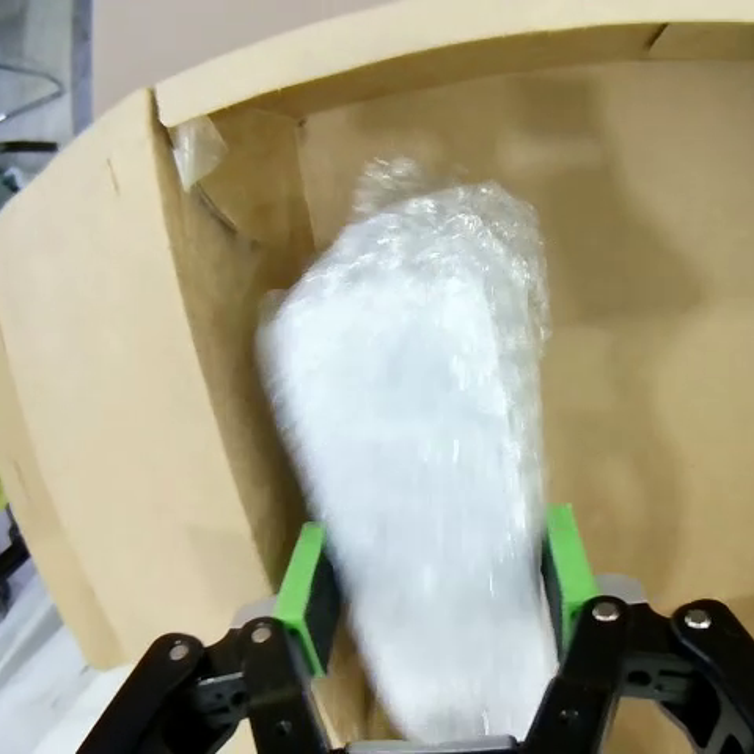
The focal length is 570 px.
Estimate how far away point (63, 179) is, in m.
0.135
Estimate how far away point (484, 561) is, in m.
0.129
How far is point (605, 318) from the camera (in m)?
0.193
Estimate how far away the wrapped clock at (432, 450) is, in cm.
13.7
